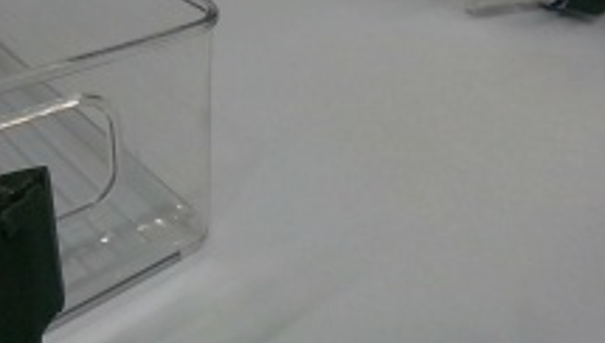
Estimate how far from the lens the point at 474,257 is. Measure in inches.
8.2 inches
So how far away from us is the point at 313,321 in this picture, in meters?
0.180 meters
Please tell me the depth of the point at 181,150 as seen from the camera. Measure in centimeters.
16.9 centimeters
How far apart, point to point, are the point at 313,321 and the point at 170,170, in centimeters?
6.1 centimeters
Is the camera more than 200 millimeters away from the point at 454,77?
yes
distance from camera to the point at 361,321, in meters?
0.182 meters
